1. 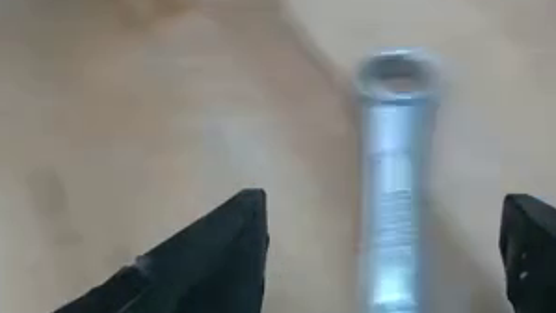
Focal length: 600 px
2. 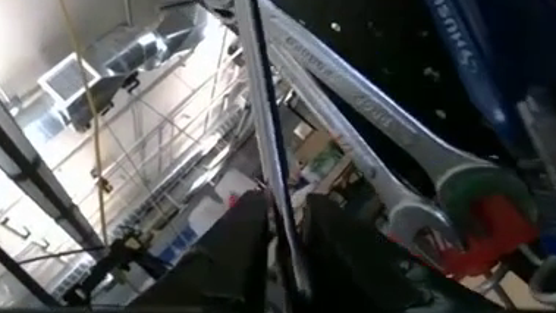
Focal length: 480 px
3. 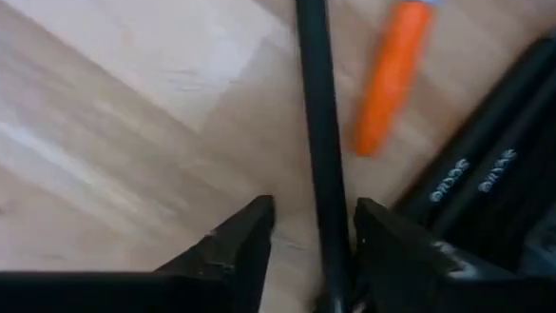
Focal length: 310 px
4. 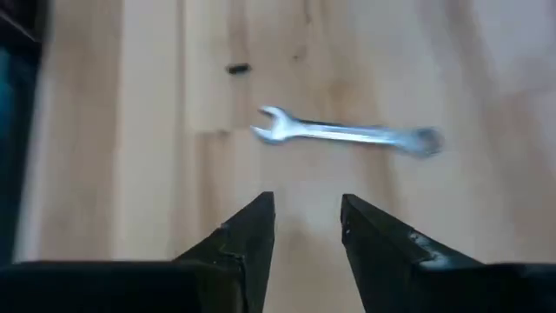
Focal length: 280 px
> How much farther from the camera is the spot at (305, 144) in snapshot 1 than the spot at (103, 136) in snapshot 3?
4.6 centimetres
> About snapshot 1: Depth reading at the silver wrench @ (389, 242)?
12.8 centimetres
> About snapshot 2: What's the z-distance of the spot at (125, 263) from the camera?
123.2 centimetres
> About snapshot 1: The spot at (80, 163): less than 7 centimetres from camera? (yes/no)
no
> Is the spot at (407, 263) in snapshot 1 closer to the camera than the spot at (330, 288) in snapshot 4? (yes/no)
yes
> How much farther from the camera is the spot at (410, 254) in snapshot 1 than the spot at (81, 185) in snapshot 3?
2.7 centimetres
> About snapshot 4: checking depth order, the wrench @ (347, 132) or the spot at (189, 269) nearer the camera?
the spot at (189, 269)
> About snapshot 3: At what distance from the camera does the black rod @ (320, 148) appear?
10.2 centimetres
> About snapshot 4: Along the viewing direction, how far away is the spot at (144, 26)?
19.5 centimetres
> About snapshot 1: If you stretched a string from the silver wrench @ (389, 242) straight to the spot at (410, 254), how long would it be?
0.5 centimetres
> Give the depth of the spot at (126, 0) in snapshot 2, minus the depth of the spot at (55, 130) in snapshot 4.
339.2 centimetres
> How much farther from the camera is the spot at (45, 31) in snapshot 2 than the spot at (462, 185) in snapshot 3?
299.8 centimetres
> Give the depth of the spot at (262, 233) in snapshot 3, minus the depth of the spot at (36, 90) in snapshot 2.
-328.6 centimetres
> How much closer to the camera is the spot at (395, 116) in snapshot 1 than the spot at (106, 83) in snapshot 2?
334.1 centimetres
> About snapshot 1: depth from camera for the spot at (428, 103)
14.8 centimetres
